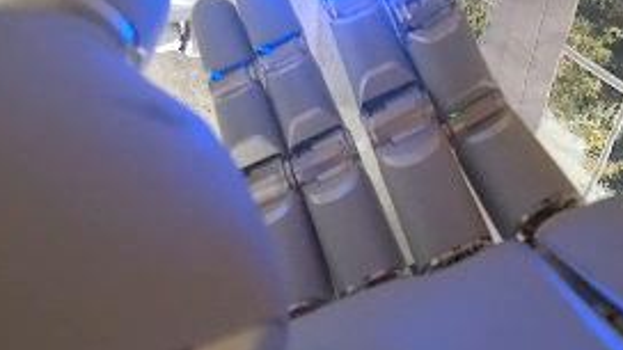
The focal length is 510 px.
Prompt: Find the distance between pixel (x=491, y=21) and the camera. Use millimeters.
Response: About 779 mm.

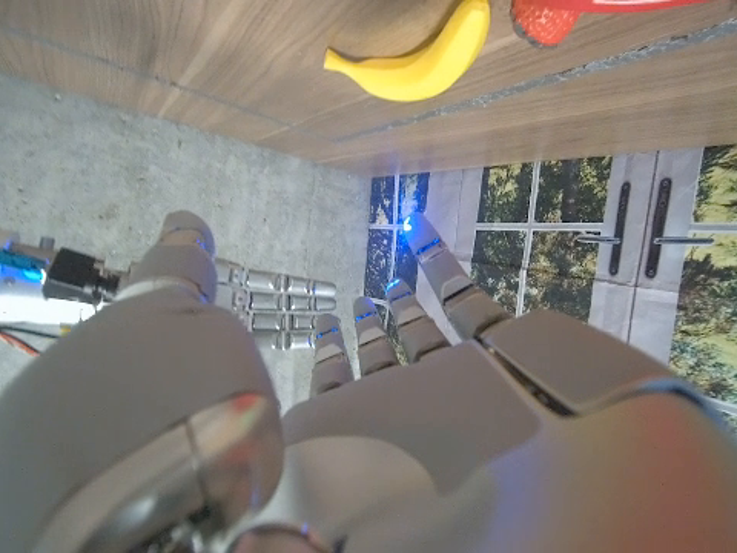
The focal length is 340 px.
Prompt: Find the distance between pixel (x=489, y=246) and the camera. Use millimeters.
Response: About 674 mm.

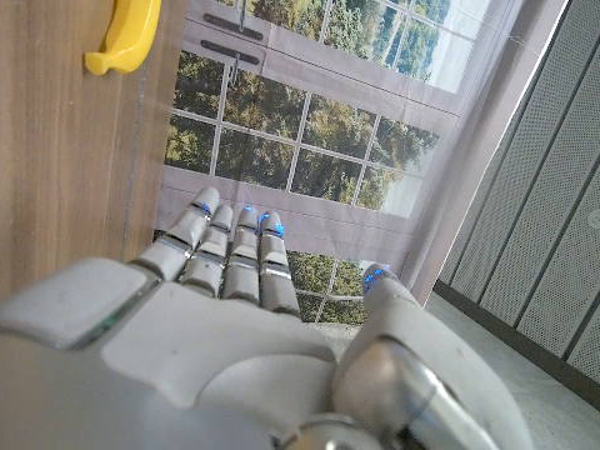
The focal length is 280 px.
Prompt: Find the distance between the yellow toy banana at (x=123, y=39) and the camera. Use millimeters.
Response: About 246 mm.

